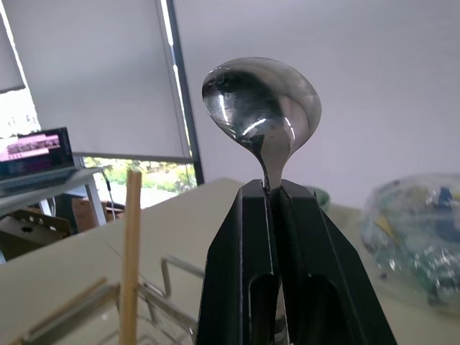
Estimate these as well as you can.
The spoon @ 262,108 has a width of 4 centimeters.
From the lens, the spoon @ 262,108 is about 10 centimeters away.
